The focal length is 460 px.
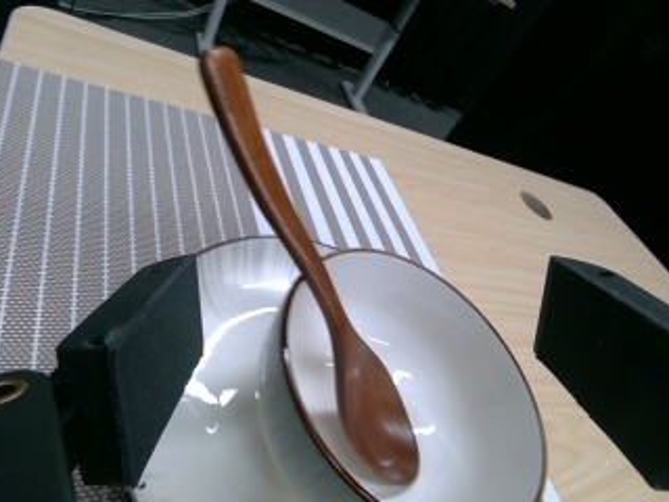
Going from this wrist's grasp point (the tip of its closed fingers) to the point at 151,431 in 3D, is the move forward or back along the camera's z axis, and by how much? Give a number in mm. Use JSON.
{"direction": "back", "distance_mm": 40}

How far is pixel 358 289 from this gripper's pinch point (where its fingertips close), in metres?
0.09

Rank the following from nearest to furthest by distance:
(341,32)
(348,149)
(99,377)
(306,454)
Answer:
(99,377), (306,454), (348,149), (341,32)

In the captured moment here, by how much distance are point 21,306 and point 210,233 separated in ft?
0.34

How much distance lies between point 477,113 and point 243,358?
5.460ft

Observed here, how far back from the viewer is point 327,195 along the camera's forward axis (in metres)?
0.35

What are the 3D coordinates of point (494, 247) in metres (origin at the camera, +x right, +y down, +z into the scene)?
(0.153, -0.003, 0.436)

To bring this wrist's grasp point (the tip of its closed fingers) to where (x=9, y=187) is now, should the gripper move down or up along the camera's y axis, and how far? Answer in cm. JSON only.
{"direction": "up", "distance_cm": 3.9}

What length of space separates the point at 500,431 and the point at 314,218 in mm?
187

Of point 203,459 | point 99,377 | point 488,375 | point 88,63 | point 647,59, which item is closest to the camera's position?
point 99,377

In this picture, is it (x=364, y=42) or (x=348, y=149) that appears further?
(x=364, y=42)

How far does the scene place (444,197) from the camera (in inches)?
17.83

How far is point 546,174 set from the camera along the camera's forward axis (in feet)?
5.75

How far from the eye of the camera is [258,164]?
0.15 m

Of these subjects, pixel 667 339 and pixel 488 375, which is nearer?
pixel 667 339

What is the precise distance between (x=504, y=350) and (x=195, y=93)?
297 mm

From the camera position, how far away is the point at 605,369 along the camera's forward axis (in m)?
0.08

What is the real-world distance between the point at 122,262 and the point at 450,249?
26.4 cm

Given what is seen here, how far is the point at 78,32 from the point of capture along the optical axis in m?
0.34

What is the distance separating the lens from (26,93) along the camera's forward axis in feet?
0.88

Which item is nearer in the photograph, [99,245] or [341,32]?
[99,245]

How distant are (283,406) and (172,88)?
0.29 metres

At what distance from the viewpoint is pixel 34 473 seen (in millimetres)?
46

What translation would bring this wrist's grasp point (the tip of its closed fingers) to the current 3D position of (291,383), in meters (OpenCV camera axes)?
(-0.021, 0.032, 0.021)

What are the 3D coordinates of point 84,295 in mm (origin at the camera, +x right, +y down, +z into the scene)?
(-113, 20, 203)

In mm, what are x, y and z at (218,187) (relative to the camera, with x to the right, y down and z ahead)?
(-76, -42, 297)

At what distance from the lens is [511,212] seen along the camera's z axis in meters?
0.51
